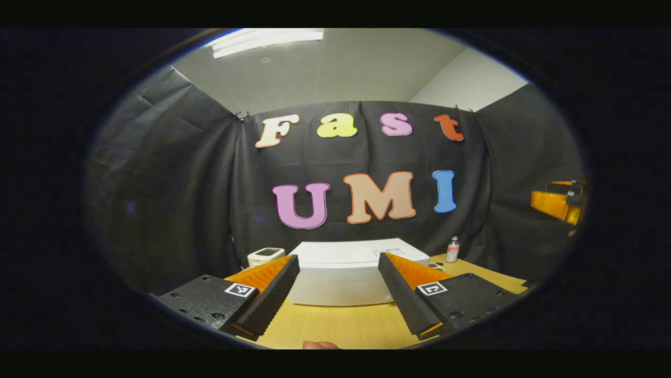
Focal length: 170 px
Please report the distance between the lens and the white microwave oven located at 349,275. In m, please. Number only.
0.375
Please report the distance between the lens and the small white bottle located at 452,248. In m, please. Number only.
0.594
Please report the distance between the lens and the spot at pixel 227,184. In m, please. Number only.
0.821
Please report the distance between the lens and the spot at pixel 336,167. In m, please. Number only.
0.804
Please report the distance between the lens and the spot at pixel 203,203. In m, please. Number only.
0.654
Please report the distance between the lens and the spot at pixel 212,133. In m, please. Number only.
0.696
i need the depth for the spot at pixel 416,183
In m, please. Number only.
0.786
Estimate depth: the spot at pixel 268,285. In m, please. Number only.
0.081
